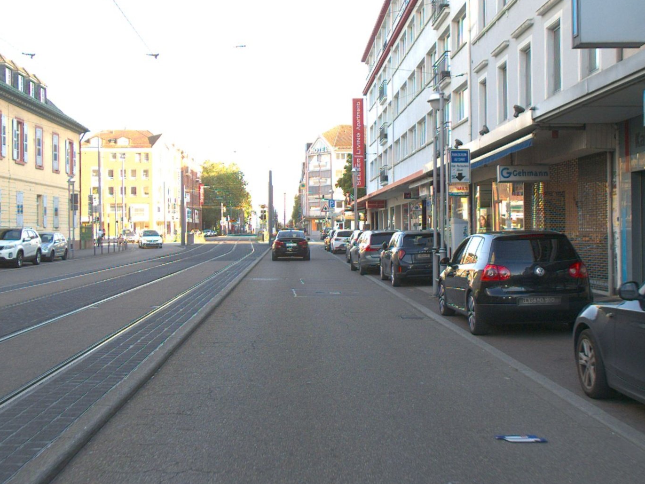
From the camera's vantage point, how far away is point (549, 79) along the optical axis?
65.5 ft

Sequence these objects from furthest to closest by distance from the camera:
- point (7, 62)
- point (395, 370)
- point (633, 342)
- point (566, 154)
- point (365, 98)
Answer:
point (365, 98), point (7, 62), point (566, 154), point (395, 370), point (633, 342)

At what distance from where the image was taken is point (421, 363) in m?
8.88

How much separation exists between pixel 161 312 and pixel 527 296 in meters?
6.55

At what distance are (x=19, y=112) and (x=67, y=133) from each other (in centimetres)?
1004

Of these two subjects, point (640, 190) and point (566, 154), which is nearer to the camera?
point (640, 190)

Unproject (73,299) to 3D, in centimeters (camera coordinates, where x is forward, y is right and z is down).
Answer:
(1618, -533, 117)

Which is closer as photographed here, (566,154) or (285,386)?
(285,386)

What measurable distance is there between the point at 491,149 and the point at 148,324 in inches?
451

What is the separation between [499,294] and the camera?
1075 centimetres

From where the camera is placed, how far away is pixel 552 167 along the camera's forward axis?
66.5 feet

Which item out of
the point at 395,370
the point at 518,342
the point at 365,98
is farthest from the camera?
the point at 365,98

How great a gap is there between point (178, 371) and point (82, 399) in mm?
1824

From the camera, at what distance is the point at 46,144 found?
5029cm

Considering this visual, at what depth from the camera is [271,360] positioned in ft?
29.5

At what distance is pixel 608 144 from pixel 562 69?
14.3 feet

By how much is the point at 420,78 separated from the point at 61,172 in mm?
27268

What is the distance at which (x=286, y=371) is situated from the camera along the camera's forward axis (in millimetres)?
8369

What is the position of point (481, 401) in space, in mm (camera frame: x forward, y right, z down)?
(6955, 1441, 1384)

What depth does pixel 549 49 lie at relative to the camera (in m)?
20.0

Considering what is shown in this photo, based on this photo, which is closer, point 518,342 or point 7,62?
point 518,342

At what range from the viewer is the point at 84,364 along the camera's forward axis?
27.3 ft

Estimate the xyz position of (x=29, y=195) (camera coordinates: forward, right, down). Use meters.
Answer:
(46.95, -18.22, -2.74)
